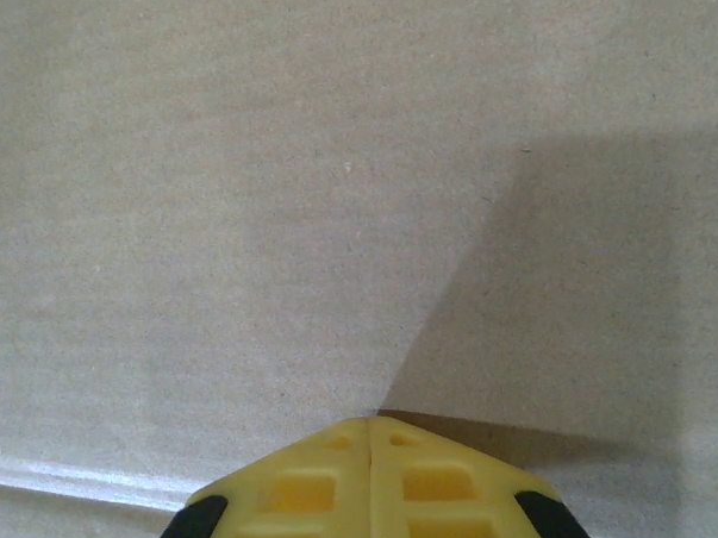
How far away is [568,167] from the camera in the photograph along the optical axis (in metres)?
0.08

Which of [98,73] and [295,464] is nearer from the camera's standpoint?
[295,464]

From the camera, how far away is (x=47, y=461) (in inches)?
5.04

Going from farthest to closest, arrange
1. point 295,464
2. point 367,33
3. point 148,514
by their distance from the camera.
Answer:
1. point 148,514
2. point 367,33
3. point 295,464

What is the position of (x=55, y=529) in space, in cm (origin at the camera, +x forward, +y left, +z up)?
(12.8, 8.3, -7.1)

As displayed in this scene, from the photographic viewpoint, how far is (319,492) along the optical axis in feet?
0.24

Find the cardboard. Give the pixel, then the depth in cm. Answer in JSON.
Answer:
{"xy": [278, 193], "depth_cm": 10.2}

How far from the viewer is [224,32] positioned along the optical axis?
0.11m

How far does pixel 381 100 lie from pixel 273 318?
0.05m

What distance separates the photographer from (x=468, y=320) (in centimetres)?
8.9

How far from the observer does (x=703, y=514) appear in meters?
0.08

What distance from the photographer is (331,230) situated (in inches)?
3.87

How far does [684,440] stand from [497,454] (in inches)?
1.23

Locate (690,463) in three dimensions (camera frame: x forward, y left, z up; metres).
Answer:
(0.078, -0.056, -0.033)

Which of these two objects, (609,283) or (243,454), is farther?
(243,454)

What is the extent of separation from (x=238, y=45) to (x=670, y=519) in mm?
127

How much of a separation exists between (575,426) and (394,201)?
54 mm

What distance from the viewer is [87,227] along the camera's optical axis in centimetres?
12.1
